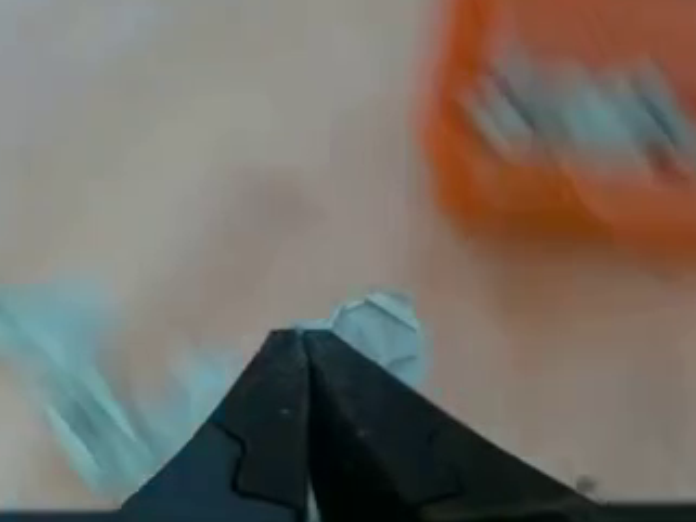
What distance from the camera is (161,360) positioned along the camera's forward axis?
25.7 cm

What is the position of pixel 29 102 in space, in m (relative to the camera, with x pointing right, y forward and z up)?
(-0.160, 0.330, 0.080)

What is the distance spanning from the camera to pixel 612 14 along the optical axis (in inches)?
12.09

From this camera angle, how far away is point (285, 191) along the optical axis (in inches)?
11.86

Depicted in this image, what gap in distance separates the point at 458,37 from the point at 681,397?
16.4cm

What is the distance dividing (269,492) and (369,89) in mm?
292

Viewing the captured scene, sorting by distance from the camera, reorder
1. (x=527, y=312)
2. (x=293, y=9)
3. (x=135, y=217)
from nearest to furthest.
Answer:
(x=527, y=312)
(x=135, y=217)
(x=293, y=9)

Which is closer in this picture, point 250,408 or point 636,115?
point 250,408

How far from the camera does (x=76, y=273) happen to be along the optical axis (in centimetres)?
27.7

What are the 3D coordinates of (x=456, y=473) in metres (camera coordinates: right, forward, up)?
(0.009, 0.067, -0.019)

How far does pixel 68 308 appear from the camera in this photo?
26.6 centimetres

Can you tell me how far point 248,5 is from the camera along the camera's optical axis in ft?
1.212

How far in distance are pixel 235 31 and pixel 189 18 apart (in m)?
0.029

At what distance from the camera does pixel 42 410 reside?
0.802 ft

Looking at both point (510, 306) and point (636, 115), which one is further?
point (636, 115)

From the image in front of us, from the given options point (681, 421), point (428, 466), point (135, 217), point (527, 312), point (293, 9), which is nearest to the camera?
point (428, 466)

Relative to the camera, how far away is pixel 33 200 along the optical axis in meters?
0.297

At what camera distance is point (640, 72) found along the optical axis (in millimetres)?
310

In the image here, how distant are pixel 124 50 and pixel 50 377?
0.607 feet

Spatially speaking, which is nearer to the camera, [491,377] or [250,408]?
[250,408]

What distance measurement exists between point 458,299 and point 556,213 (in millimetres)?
49

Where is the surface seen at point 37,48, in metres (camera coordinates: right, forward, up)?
(-0.167, 0.352, 0.115)

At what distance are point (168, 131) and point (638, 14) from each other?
0.207 meters
